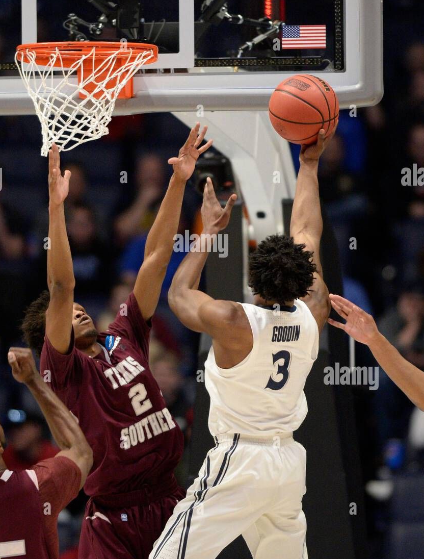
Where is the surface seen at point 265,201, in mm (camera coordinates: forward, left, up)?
(4749, -241, 354)

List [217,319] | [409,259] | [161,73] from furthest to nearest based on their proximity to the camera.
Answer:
[409,259]
[161,73]
[217,319]

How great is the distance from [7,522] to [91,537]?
0.67 m

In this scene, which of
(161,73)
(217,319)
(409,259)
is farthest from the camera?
(409,259)

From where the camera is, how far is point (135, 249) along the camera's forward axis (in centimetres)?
736

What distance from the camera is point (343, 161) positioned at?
7478mm

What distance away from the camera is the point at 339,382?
4781 millimetres

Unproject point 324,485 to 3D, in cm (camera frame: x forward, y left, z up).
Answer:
(474, -51, -93)

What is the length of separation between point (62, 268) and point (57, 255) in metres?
0.05

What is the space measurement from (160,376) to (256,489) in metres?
2.95

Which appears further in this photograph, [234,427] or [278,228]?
[278,228]

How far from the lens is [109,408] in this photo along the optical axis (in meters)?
4.15

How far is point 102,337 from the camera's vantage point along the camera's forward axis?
4362mm

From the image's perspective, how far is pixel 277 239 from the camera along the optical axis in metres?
3.74

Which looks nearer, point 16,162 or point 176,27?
point 176,27

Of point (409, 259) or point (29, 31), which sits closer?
point (29, 31)

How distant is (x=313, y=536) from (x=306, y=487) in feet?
0.74

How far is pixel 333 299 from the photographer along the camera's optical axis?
3.54 metres

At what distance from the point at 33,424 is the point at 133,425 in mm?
2627

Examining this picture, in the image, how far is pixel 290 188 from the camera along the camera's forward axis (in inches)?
197

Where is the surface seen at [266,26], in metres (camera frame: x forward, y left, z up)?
(4.58, -0.24, 1.11)

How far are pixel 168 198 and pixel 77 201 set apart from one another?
3510 millimetres

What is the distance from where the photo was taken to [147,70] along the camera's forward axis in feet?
14.4
